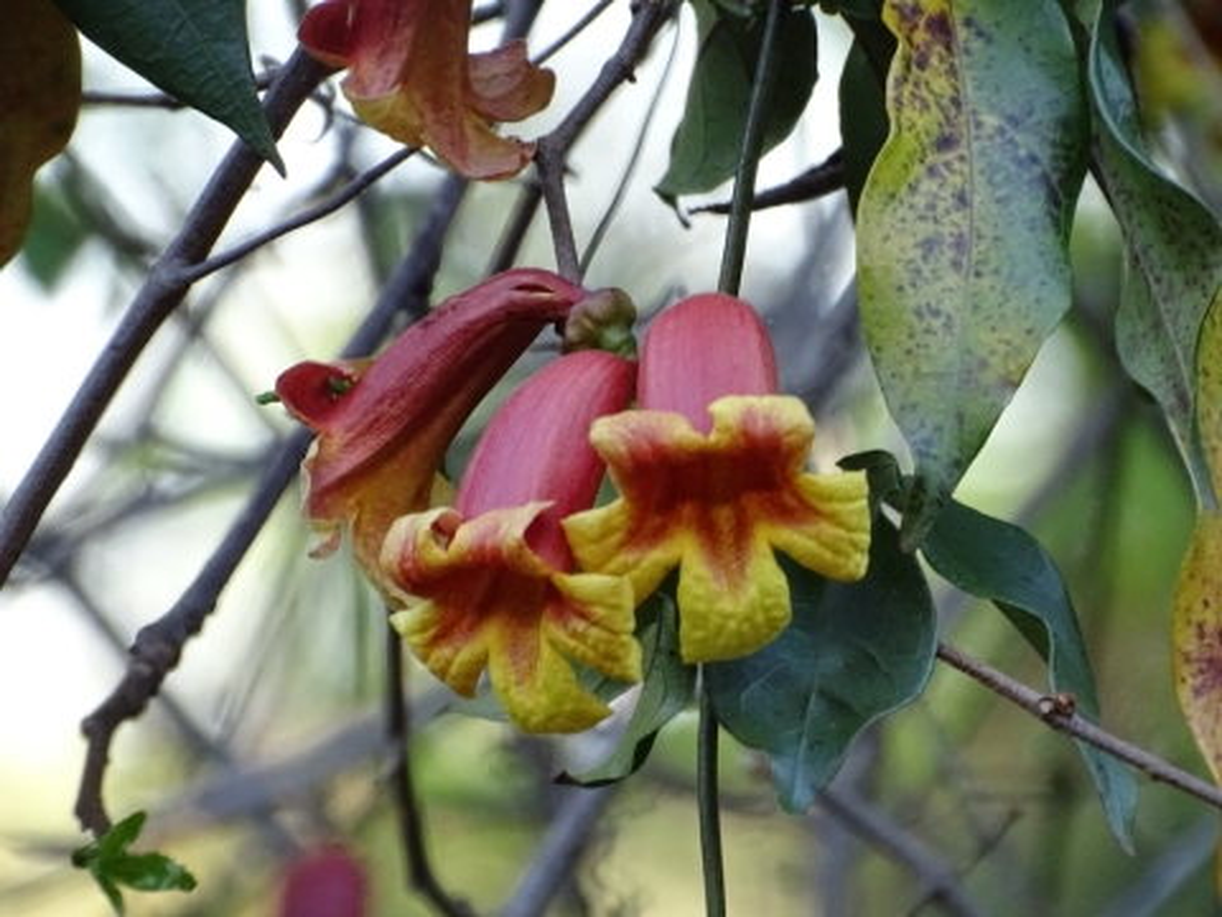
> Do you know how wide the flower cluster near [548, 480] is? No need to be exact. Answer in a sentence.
The width of the flower cluster near [548, 480] is 6 centimetres.
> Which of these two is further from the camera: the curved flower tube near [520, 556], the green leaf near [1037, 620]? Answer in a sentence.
Comparing the curved flower tube near [520, 556] with the green leaf near [1037, 620], the object at greater depth is the green leaf.
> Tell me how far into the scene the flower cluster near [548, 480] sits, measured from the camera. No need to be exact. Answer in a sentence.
Judging by eye, the flower cluster near [548, 480] is 27 centimetres from the camera.
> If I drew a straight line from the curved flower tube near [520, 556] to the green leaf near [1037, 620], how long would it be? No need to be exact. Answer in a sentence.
The distance from the curved flower tube near [520, 556] to the green leaf near [1037, 620] is 7 centimetres.
